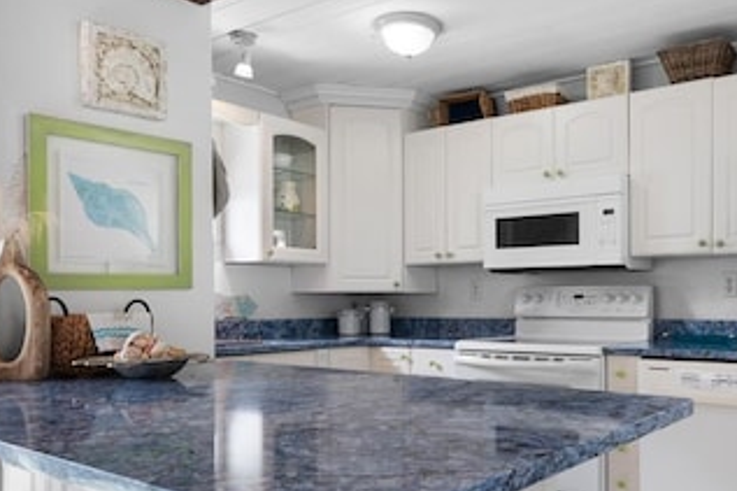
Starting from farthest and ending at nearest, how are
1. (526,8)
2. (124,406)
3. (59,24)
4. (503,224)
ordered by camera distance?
(503,224)
(526,8)
(59,24)
(124,406)

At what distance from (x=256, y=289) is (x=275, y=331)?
0.27 m

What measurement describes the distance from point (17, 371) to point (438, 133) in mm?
2722

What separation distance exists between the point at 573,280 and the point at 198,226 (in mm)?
2110

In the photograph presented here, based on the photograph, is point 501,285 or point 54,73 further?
point 501,285

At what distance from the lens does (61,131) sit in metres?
2.04

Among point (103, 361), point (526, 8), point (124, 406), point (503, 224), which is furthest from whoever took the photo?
point (503, 224)

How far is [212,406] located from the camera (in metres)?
1.29

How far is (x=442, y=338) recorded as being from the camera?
4.26 m

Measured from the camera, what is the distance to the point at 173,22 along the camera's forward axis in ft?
7.63

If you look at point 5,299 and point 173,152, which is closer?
point 5,299

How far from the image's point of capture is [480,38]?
3369 mm

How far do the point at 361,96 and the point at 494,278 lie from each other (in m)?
1.29

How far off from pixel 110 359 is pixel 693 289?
106 inches

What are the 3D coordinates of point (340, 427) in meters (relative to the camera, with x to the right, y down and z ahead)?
(-0.04, 0.27, 1.04)

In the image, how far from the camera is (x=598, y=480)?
9.51ft

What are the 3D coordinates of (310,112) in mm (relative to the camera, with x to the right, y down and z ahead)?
(-304, -753, 4257)

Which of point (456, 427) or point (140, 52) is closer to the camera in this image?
point (456, 427)

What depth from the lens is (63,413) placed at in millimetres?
1265

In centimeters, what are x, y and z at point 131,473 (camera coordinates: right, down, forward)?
(-25, 25, 79)

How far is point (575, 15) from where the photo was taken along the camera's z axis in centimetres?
305

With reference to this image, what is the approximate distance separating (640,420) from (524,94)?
3038 millimetres

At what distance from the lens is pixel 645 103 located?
3230 mm
